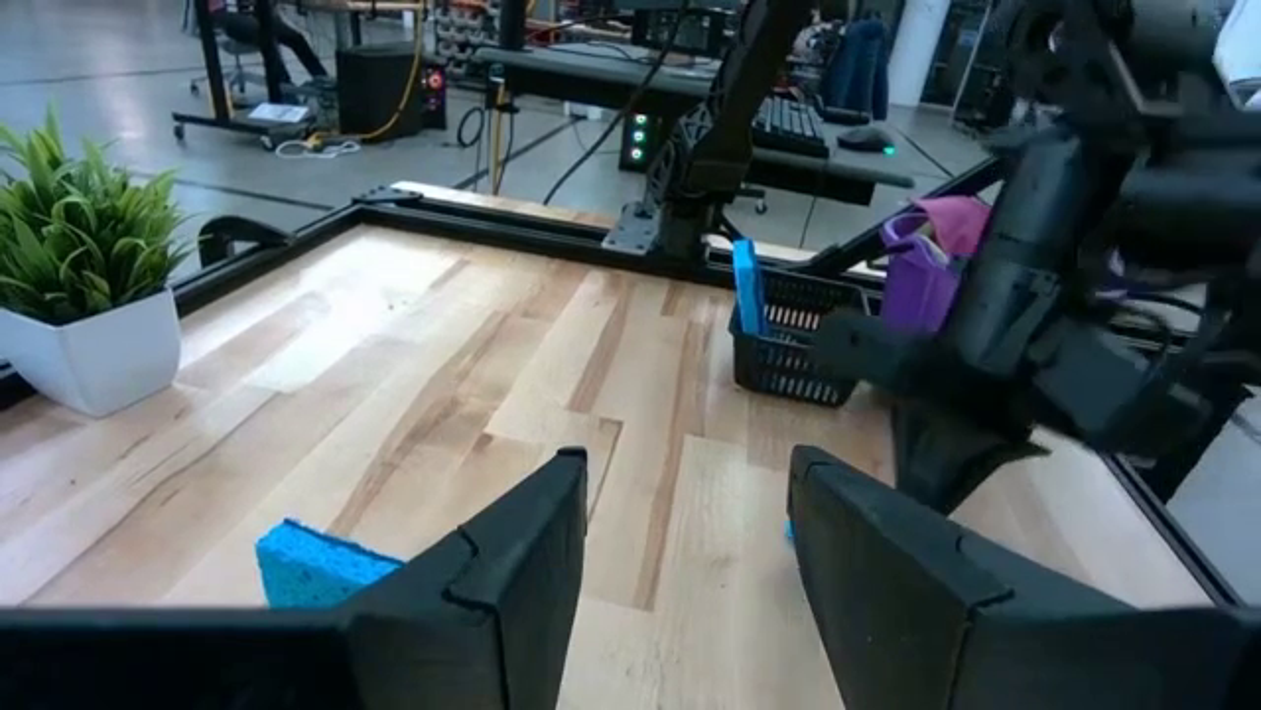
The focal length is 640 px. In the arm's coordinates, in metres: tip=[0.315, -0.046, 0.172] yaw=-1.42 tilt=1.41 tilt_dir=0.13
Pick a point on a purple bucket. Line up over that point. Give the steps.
Purple bucket: at (921, 283)
Spot straight below the gripper: below the image
Gap right in the image ≈ 0.197 m
Gap up in the image ≈ 0.328 m
Image right, in the arm's axes = (cos(yaw), sin(yaw)) = (cos(-1.42), sin(-1.42)) = (0.150, -0.989)
Image up, in the arm's axes = (-sin(yaw), cos(yaw)) = (0.989, 0.150)
Move = gap right × image right + gap up × image up = 0.197 × (0.150, -0.989) + 0.328 × (0.989, 0.150) = (0.354, -0.146) m
Target = tip + move = (0.315, -0.046) + (0.354, -0.146) = (0.669, -0.192) m
Distance to move = √(0.354² + (-0.146)²) = 0.383 m
Lined up before moving (within 0.02 m)? 0.383 ≥ 0.02, so no
